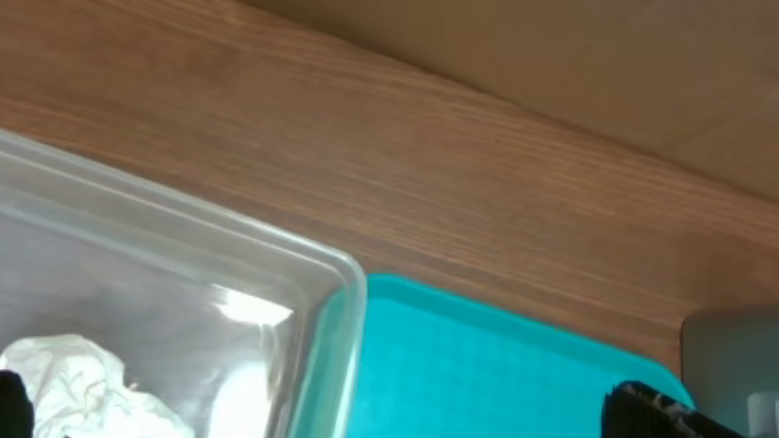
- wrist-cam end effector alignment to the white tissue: Left 11 centimetres and down 17 centimetres
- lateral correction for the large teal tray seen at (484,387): Right
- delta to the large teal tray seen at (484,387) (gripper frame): Right 12 centimetres, down 24 centimetres and forward 25 centimetres
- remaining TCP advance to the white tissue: 16 centimetres
